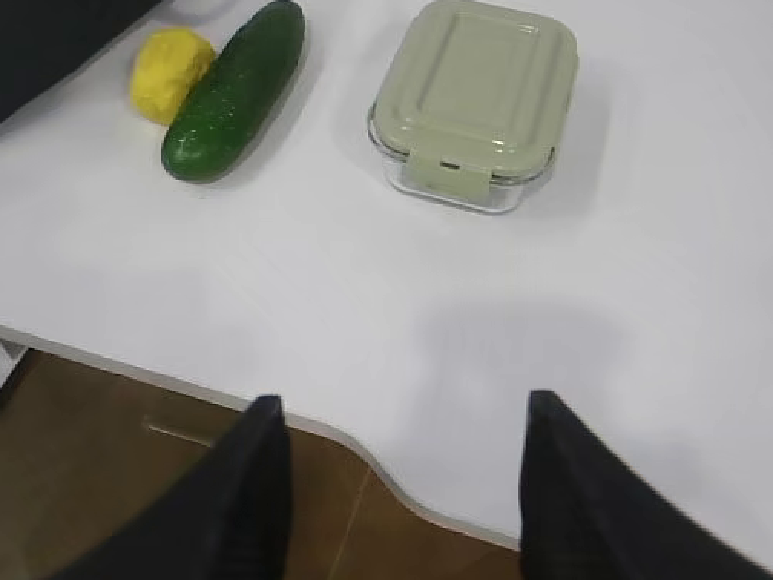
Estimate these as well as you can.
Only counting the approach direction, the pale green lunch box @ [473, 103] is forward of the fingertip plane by 0.337m.
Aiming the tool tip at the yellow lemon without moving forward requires 0.131m left and 0.009m up.
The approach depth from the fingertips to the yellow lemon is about 0.385m.
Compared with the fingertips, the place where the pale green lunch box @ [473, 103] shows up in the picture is higher.
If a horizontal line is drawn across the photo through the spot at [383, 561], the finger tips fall above it.
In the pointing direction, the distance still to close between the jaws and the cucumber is 0.350m.
